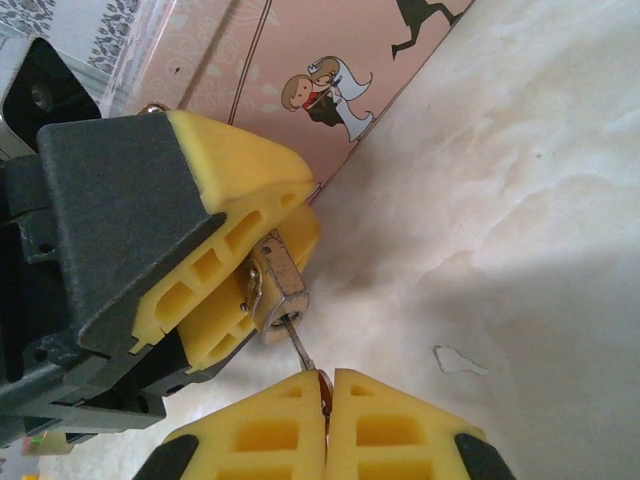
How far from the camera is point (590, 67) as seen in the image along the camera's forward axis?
0.099 meters

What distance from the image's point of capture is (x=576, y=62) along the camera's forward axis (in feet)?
0.336

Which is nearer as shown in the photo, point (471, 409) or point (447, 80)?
point (471, 409)

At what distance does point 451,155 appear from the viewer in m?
0.127

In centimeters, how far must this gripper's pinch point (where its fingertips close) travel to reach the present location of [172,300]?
4.3

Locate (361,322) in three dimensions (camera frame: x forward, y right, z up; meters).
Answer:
(0.137, 0.014, -0.027)

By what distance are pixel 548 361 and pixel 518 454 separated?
22mm

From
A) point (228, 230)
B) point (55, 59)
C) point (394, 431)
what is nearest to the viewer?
point (394, 431)

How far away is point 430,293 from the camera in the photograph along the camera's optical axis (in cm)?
11.8

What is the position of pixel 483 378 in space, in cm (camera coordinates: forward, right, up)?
(9.8, 4.1, -3.4)

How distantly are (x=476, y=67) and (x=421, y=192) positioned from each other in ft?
0.146

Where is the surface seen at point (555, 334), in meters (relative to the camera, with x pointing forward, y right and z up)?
(0.088, 0.053, -0.020)

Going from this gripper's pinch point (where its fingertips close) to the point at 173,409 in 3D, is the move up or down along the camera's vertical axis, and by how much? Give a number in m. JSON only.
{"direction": "down", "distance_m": 0.066}

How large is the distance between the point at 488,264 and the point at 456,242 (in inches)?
0.50

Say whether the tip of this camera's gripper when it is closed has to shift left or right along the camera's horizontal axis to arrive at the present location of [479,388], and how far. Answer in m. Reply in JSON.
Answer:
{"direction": "right", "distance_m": 0.039}

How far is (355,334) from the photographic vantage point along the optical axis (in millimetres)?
138

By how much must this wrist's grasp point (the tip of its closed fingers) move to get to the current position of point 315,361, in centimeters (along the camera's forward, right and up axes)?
(5.7, -0.2, -0.9)

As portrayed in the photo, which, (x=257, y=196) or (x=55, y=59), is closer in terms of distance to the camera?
(x=257, y=196)

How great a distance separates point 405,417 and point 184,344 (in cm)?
7.4

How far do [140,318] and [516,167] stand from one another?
10.3 centimetres

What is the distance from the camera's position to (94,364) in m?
0.083

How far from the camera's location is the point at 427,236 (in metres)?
0.125

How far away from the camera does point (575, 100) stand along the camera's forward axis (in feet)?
0.327

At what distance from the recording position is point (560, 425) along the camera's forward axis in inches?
3.25

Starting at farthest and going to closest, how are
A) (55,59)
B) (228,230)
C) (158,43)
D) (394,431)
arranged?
(55,59) > (158,43) > (228,230) > (394,431)

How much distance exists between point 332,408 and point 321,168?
0.386ft

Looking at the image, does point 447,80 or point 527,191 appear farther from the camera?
point 447,80
